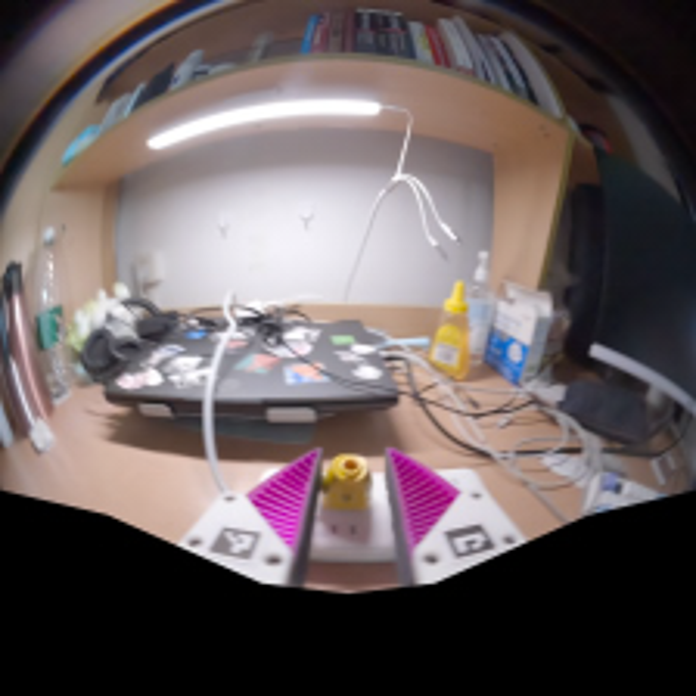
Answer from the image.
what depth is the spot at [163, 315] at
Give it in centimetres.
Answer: 44.4
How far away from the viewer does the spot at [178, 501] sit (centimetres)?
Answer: 17.4
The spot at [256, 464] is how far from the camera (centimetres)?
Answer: 23.6
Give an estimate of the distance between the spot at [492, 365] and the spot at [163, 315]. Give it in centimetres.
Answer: 64.0
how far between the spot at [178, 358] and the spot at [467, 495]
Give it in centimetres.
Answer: 35.2
